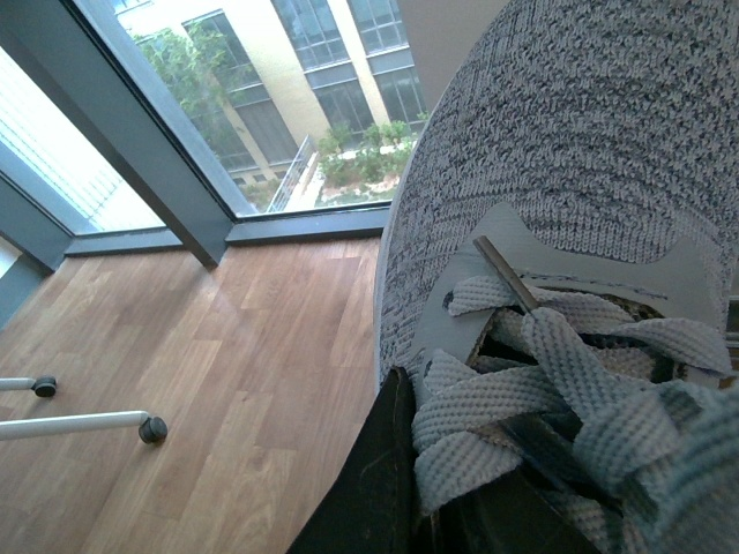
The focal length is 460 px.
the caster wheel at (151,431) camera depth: 99.2cm
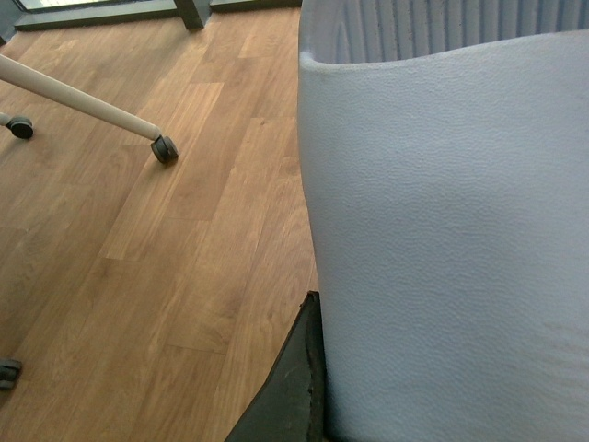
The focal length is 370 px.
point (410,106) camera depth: 6.4cm
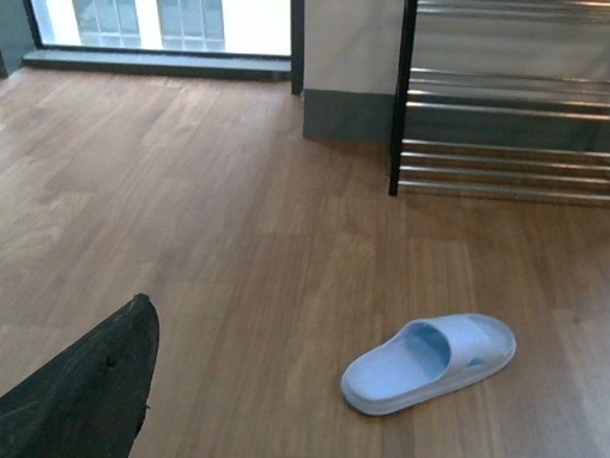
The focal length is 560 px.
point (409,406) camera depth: 68.5cm
